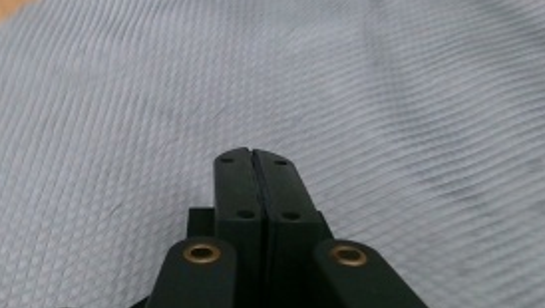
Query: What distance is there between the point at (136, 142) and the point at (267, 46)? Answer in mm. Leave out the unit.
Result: 67
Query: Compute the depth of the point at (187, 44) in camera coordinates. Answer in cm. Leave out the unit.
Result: 17.6
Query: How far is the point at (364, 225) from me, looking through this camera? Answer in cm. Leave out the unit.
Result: 14.6
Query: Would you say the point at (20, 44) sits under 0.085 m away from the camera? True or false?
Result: False.
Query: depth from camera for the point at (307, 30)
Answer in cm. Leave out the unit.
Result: 18.5
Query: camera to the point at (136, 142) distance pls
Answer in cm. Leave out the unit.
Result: 15.3
